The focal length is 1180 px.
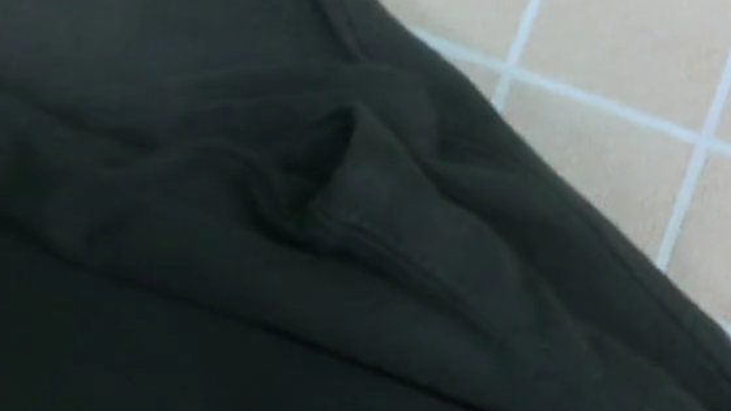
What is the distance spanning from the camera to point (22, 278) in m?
0.253

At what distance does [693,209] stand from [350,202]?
0.076 metres

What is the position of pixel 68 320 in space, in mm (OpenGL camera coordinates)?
(-62, -24, -252)

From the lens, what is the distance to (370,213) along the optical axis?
243mm

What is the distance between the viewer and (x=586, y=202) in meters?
0.251

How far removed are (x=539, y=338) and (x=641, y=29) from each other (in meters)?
0.074

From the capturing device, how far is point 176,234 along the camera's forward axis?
247mm

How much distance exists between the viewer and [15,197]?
250 millimetres

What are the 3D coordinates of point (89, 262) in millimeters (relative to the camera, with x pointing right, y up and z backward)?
(-57, -12, -250)

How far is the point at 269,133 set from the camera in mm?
253

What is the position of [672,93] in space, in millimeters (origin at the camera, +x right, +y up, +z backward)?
(68, 25, -259)

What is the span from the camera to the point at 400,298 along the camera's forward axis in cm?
24.5

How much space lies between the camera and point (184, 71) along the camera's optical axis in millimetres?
258

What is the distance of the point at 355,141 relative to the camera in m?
0.245

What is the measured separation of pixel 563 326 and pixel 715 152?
0.176 ft

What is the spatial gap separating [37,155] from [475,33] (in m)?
0.096

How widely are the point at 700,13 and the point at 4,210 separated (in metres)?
0.155

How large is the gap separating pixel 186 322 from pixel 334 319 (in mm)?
32
